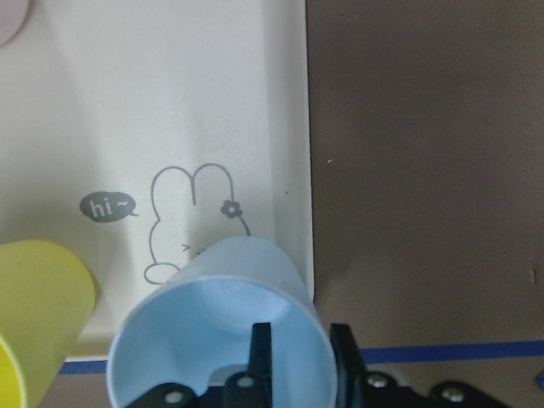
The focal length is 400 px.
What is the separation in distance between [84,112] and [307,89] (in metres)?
0.109

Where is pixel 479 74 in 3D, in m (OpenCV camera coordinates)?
(0.101, -0.063, 0.194)

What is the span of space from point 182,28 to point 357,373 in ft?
0.535

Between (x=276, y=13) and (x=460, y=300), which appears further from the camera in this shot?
(x=460, y=300)

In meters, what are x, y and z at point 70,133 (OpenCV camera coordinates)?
(-0.099, -0.034, 0.197)

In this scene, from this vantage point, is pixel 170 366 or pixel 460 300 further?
pixel 460 300

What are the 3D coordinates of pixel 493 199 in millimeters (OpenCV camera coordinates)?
(116, -2, 208)

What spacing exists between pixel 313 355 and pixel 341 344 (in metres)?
0.030

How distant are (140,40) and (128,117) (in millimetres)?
36

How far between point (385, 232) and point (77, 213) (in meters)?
0.160

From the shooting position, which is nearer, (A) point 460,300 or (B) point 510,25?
(B) point 510,25

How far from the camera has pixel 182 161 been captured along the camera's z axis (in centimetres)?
20.0

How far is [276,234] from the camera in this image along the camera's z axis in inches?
8.19

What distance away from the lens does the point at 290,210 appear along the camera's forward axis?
20.5 cm

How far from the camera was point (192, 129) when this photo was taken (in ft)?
0.646

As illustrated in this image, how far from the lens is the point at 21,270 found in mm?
162

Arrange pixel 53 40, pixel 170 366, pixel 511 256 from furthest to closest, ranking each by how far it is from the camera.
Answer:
pixel 511 256 → pixel 53 40 → pixel 170 366

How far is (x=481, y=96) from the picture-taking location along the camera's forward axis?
0.196 meters

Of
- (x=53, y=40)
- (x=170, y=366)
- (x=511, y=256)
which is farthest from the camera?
(x=511, y=256)

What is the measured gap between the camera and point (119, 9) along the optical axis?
0.604 ft

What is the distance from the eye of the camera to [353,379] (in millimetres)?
122

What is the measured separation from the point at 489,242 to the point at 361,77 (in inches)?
4.38

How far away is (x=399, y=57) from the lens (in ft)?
0.629
